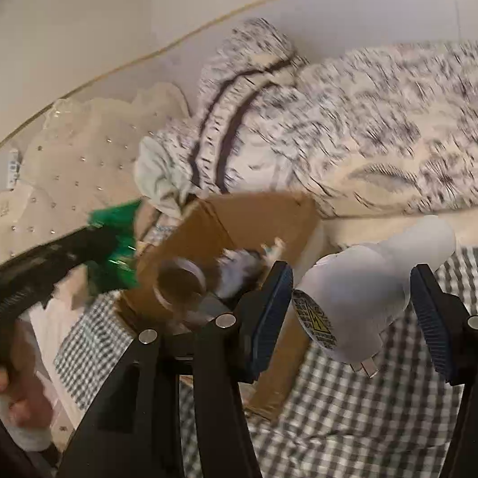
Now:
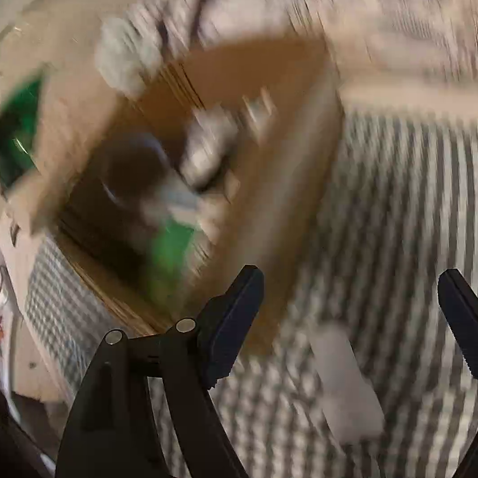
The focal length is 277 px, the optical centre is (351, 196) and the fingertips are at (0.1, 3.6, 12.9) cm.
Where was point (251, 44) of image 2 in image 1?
[265, 196]
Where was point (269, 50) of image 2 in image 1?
[278, 201]
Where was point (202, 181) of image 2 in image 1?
[229, 293]
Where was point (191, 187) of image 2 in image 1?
[222, 299]
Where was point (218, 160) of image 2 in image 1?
[241, 280]
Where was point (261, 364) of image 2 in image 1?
[270, 429]
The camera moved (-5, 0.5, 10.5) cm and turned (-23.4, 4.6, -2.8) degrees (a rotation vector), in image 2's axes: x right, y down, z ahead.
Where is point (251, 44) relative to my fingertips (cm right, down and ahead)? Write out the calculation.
In image 1: (265, 196)
Lens distortion: too large to triangulate
Depth ≈ 23.3 cm
Right of the camera ≈ -9.9 cm
Down from the camera ≈ -15.2 cm
From the fingertips = (right, down, depth) - fingertips = (-9.9, -15.2, 23.3) - (0.1, 3.6, 12.9) = (-10.0, -18.8, 10.4) cm
Between the fingers? no
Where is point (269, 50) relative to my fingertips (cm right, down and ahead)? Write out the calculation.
In image 1: (278, 201)
Lens distortion: too large to triangulate
Depth ≈ 23.9 cm
Right of the camera ≈ -8.2 cm
Down from the camera ≈ -14.5 cm
From the fingertips = (right, down, depth) - fingertips = (-8.2, -14.5, 23.9) - (0.1, 3.6, 12.9) = (-8.3, -18.1, 11.0) cm
Between the fingers? no
